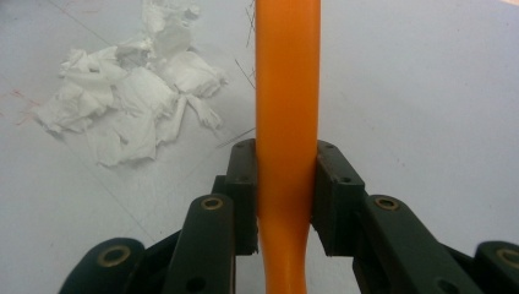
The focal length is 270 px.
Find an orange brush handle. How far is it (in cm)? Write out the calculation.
Pixel: (287, 17)
Endpoints: (256, 146), (316, 146)
Span in the image = 316 - 256 = 60 px
Physical span ≈ 2.0 cm
Distance from the camera = focal length * physical span / span in the image = 270 * 2.0 / 60 = 9.0 cm
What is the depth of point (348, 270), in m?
0.150
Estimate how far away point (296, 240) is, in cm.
9.6
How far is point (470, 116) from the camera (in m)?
0.204
